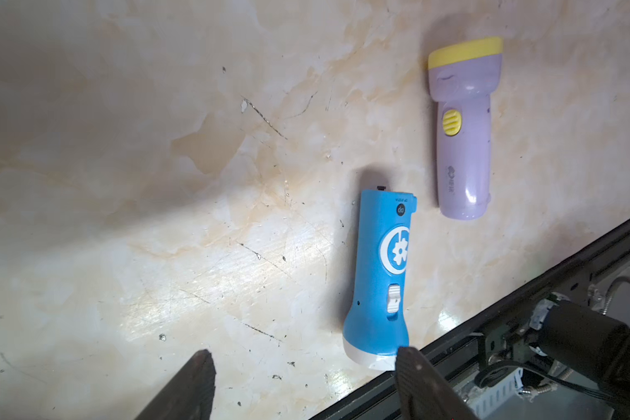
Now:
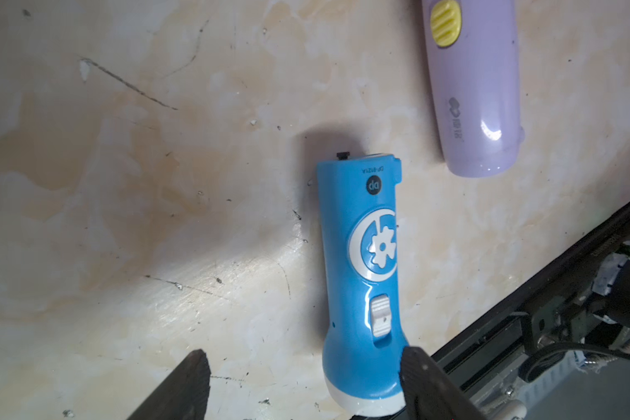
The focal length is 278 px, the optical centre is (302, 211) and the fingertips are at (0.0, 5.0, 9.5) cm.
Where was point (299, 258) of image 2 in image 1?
[337, 254]
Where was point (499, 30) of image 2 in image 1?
[482, 134]
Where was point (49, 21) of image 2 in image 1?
[234, 75]
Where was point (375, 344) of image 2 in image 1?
[387, 318]
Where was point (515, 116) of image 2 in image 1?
[486, 187]
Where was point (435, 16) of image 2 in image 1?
[446, 117]
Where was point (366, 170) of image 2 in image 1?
[397, 199]
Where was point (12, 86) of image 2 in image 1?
[203, 107]
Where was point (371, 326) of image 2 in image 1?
[386, 304]
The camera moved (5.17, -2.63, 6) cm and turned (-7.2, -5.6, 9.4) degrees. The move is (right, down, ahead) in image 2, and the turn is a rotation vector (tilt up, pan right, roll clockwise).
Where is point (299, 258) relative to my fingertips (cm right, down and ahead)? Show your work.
In image 1: (337, 254)
Lens distortion: small
With the camera's turn undone = (337, 254) rotated by (7.2, 5.6, -9.4) degrees = (368, 211)
Disparity in x = 368 - 299 = 69 px
Pixels from centre = 368 - 302 = 66 px
Depth = (focal length * move right - pixels from centre * move ahead) / disparity = (278 * 5.17 - 66 * 6) / 69 = (1437.26 - 396) / 69 = 1041.26 / 69 = 15.1 cm
Right of the camera ≈ -0.2 cm
Down from the camera ≈ 2.4 cm
From the fingertips = (right, down, depth) - fingertips = (-0.2, 2.4, 15.1) - (0.0, 5.0, 9.5) = (-0.2, -2.6, 5.6) cm
Between the fingers? no
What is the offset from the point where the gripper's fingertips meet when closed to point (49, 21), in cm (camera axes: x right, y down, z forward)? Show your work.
In image 1: (234, 75)
Lens distortion: small
With the camera's turn undone = (234, 75) rotated by (7.2, 5.6, -9.4) degrees = (233, 44)
Disparity in x = 233 - 49 = 184 px
Pixels from centre = 233 - 302 = -69 px
Depth = (focal length * move right - pixels from centre * move ahead) / disparity = (278 * 5.17 - (-69) * 6) / 184 = (1437.26 - (-414)) / 184 = 1851.26 / 184 = 10.1 cm
Right of the camera ≈ -9.2 cm
Down from the camera ≈ -6.5 cm
From the fingertips = (right, down, depth) - fingertips = (-9.2, -6.5, 10.1) - (0.0, 5.0, 9.5) = (-9.2, -11.5, 0.6) cm
Between the fingers? no
